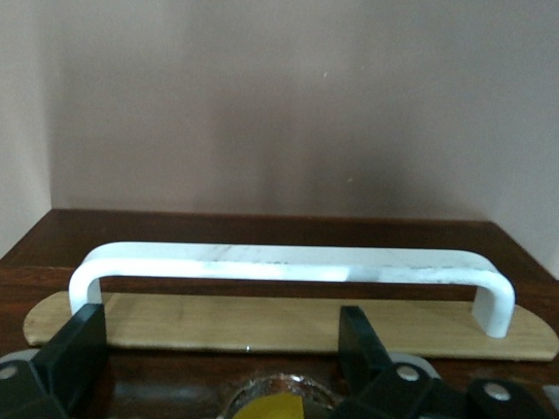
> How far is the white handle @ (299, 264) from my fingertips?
~51 millimetres.
